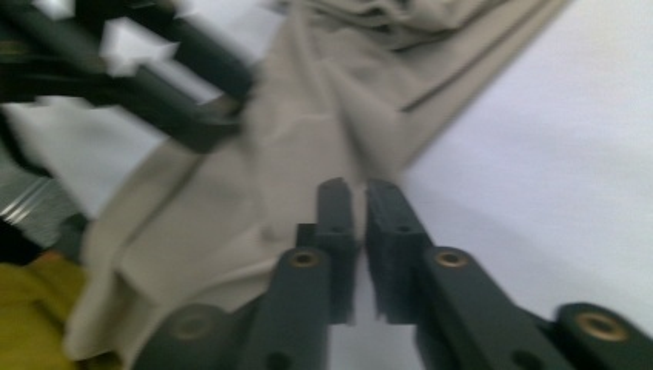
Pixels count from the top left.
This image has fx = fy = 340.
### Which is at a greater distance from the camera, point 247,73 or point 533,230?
point 247,73

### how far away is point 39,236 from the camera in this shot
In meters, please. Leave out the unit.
1.072

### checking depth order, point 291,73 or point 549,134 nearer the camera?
point 549,134

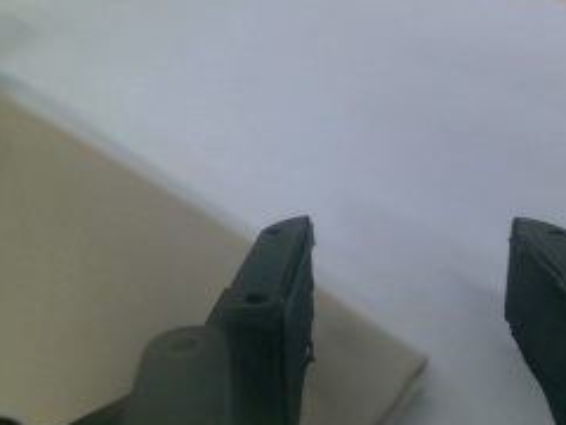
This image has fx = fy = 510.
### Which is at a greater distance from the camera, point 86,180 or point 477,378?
point 86,180

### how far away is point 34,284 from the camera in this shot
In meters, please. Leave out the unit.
0.146

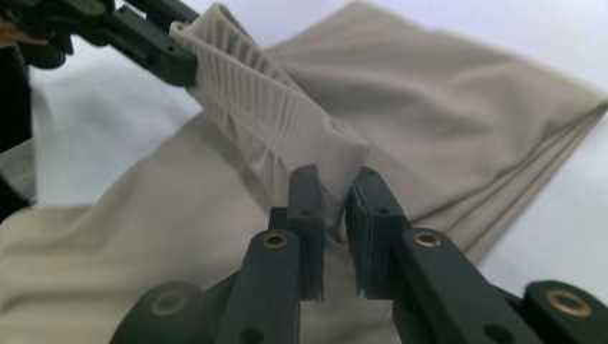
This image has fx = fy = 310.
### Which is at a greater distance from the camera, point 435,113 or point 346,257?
point 435,113

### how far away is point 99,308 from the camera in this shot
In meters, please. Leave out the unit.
0.126

